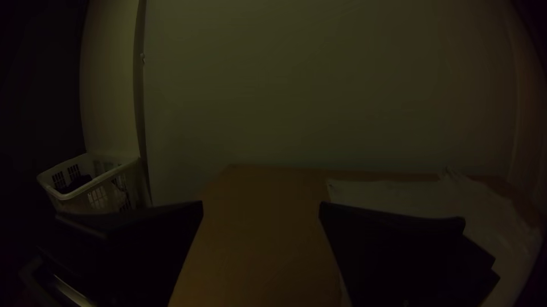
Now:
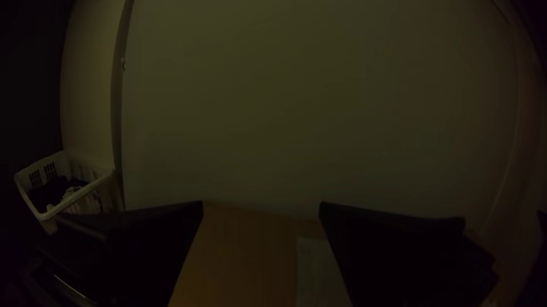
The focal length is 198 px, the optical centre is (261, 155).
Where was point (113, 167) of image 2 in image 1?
[138, 155]
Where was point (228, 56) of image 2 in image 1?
[238, 32]
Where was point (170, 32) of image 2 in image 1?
[184, 22]
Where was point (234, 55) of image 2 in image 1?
[243, 31]
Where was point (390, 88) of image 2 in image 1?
[382, 38]
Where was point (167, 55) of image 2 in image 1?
[184, 41]
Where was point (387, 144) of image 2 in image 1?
[393, 87]
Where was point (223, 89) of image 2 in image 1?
[237, 59]
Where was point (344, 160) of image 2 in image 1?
[356, 106]
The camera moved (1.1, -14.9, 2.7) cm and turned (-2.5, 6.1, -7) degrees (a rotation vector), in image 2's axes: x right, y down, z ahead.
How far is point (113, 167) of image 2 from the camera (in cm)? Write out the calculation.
Same point in image 1: (138, 155)
Lens distortion: too large to triangulate
Depth: about 63.9 cm
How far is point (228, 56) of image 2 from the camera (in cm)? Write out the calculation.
Same point in image 1: (238, 32)
Lens distortion: too large to triangulate
Depth: about 46.7 cm
